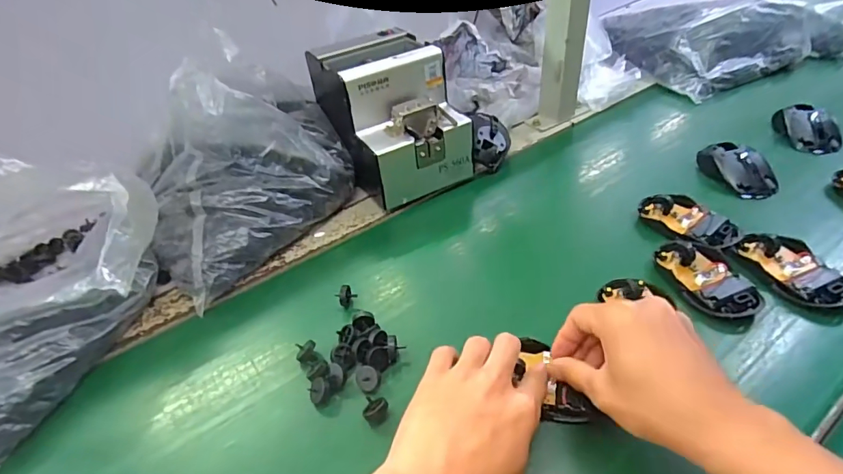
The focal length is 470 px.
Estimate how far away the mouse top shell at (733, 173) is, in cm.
53.9
